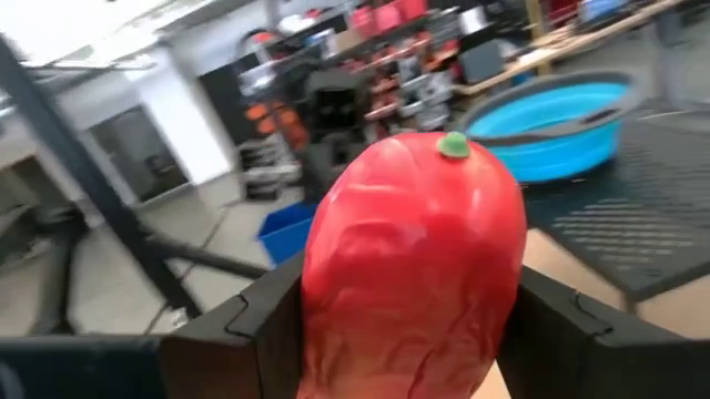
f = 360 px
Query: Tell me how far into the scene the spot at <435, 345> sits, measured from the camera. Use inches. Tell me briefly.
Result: Roughly 3.1 in from the viewpoint.
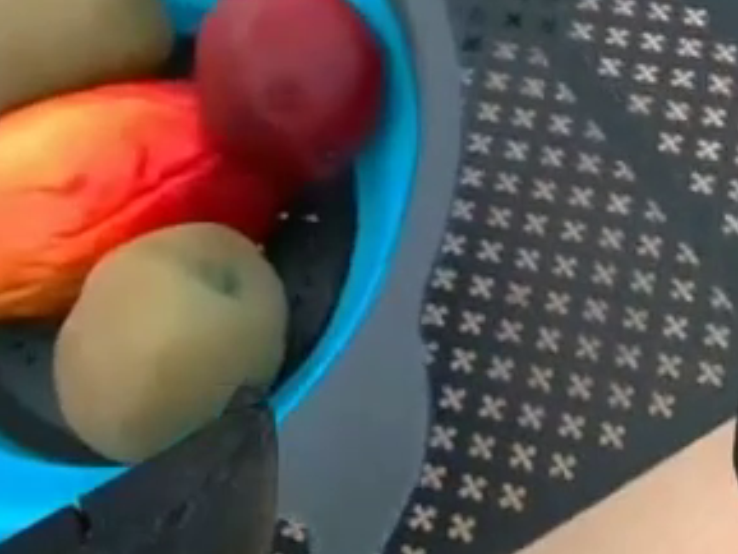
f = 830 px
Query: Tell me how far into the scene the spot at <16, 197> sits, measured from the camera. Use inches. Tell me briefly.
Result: Roughly 8.3 in from the viewpoint.
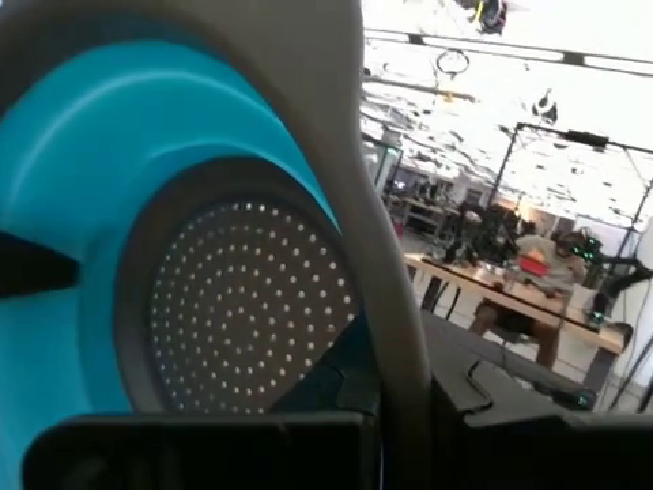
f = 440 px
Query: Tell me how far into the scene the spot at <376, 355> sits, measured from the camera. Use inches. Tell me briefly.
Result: Roughly 2.9 in from the viewpoint.
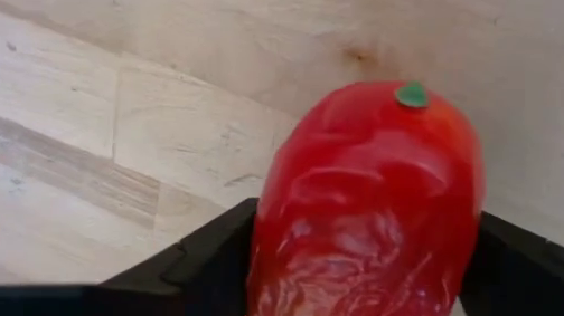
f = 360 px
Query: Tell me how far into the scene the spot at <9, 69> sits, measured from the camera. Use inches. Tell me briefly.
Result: Roughly 5.8 in from the viewpoint.
